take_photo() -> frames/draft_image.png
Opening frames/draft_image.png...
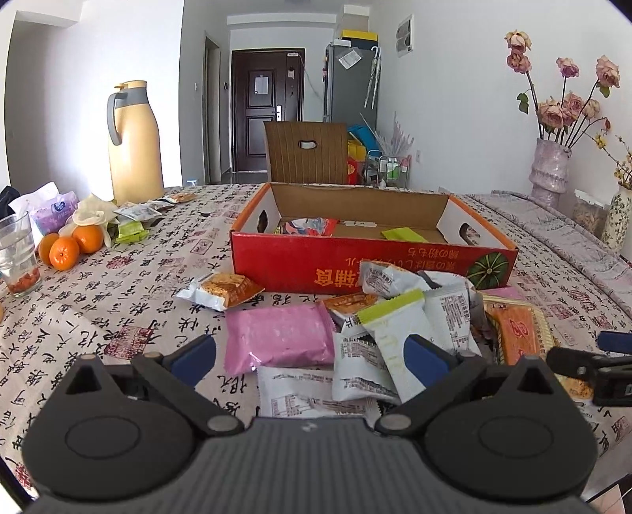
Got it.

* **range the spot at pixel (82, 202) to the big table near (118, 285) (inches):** 10
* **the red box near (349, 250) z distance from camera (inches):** 11
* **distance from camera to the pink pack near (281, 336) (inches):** 9
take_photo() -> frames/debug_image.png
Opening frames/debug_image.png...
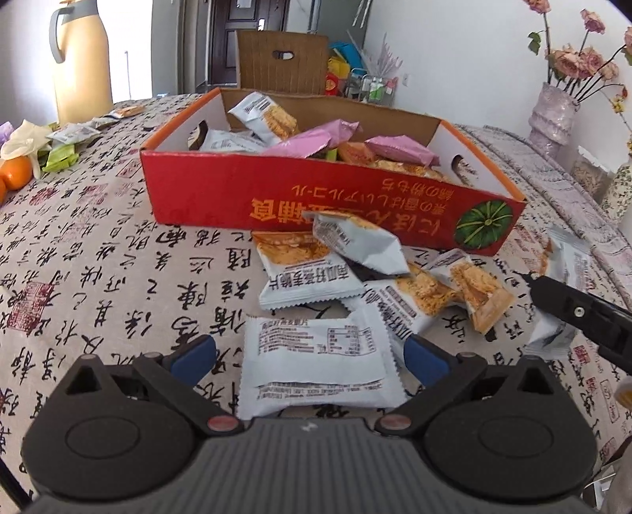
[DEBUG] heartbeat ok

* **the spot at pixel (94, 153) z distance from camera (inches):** 13
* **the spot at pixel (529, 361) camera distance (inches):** 3
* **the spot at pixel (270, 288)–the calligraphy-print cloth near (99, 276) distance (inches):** 5
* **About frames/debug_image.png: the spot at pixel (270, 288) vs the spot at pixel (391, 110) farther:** spot at pixel (391, 110)
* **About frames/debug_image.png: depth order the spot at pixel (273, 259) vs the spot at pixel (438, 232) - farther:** spot at pixel (438, 232)
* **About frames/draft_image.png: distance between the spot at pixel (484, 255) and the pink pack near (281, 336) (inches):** 9
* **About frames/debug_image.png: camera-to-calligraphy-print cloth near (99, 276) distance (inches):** 7
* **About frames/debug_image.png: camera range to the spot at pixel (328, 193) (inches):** 8
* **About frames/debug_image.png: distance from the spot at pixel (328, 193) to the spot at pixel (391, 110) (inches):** 10
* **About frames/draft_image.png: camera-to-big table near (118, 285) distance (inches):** 12
